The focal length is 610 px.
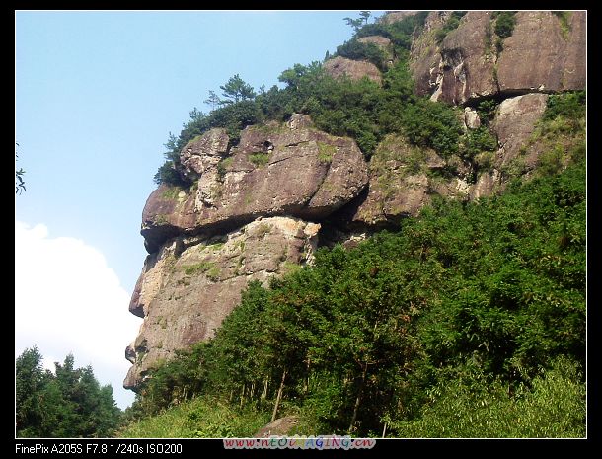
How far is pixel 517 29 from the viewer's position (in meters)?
49.2

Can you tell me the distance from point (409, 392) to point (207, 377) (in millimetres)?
15685

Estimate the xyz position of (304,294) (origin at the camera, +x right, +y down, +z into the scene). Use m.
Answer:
(0.12, 2.22, 20.89)

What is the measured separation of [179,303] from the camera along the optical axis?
151 ft

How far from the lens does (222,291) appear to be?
44156 millimetres

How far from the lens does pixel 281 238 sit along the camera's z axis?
4491cm

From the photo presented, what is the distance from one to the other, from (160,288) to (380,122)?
23049 millimetres

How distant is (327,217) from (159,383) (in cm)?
1961

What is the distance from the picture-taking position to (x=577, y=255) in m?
16.8

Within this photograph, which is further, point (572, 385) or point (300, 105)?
point (300, 105)

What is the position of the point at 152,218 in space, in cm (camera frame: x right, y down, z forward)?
(-1284, -94, 5306)

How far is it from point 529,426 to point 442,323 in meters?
7.28

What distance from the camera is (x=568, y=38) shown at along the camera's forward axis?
46.9m

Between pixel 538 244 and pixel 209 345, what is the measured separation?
1972 centimetres

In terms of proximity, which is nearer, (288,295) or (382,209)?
(288,295)

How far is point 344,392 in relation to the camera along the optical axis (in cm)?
1709

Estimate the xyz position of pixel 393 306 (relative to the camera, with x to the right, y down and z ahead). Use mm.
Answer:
(2520, 2102, 16766)

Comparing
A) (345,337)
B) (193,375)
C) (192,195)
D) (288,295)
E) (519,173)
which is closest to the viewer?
(345,337)

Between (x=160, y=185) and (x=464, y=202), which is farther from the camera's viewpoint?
(x=160, y=185)

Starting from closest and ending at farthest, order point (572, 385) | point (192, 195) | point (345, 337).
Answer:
point (572, 385) → point (345, 337) → point (192, 195)

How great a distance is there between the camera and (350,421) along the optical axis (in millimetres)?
17188

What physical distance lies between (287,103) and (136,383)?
86.7ft

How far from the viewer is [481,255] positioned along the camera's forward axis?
26.9m
